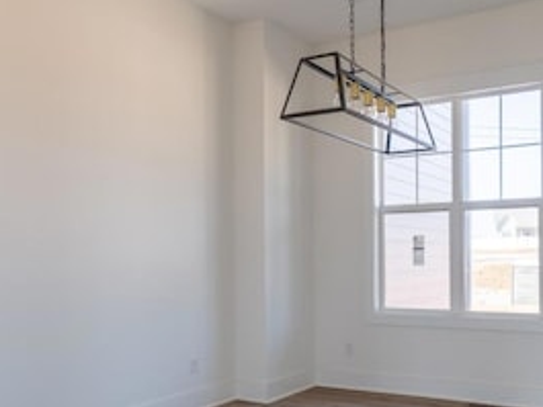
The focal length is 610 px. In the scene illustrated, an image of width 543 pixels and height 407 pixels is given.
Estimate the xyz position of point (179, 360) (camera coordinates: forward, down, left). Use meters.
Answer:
(4.66, 1.21, 0.68)

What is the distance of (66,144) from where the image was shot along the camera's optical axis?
4.04m

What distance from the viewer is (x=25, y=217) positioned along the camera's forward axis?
3774 mm

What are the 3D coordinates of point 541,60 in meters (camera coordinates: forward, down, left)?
(4.56, -1.10, -2.10)

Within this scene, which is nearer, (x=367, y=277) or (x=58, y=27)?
(x=58, y=27)

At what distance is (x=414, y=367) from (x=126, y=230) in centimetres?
258

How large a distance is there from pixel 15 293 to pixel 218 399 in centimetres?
194

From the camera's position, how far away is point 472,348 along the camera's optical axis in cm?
471

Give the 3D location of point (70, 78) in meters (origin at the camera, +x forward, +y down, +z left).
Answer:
(4.10, -0.76, 1.22)

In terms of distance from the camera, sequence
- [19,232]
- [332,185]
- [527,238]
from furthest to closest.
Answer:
[332,185], [527,238], [19,232]

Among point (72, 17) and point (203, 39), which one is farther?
point (203, 39)

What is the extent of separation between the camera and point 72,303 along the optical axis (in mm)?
3981

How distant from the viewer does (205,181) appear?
5.07 meters

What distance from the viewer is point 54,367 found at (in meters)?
3.84

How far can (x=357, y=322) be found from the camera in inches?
209

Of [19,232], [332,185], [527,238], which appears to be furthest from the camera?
[332,185]

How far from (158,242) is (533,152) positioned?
2978mm

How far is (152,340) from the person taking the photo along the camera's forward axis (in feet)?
14.7

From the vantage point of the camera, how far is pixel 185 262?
482cm

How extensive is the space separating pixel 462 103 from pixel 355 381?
259 centimetres

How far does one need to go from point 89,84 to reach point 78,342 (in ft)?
5.44

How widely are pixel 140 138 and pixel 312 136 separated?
5.87 ft
